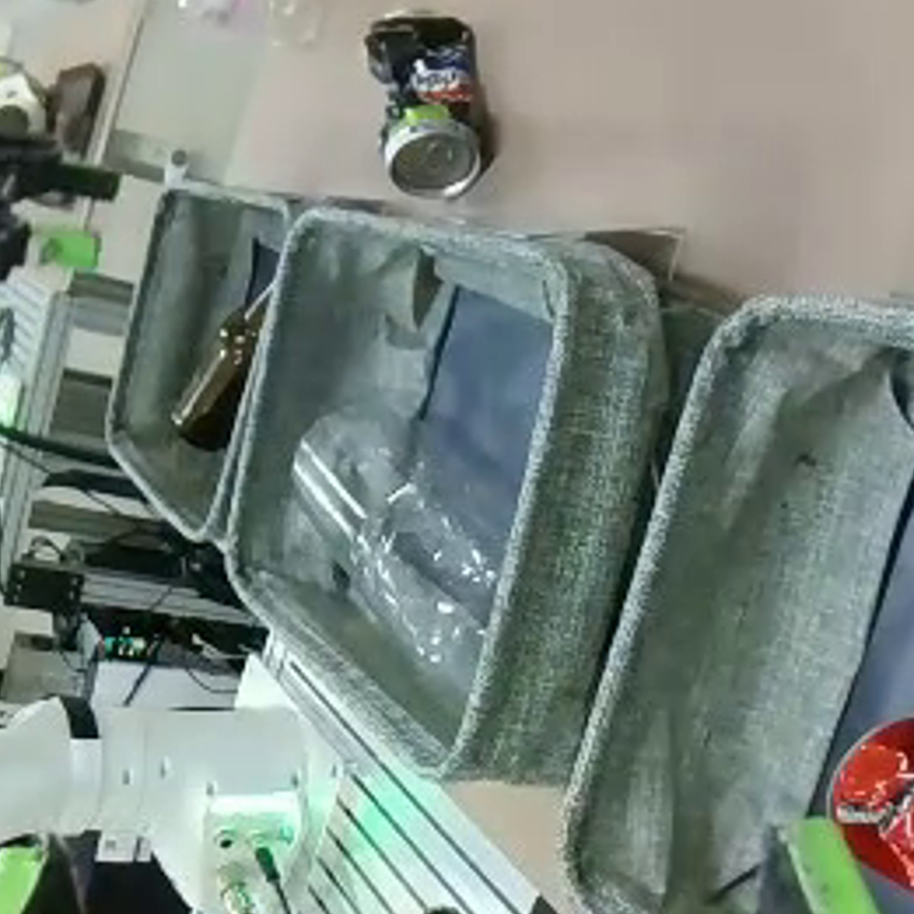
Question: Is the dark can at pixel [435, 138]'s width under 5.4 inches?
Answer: Yes

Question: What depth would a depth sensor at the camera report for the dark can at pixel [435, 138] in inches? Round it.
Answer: 28

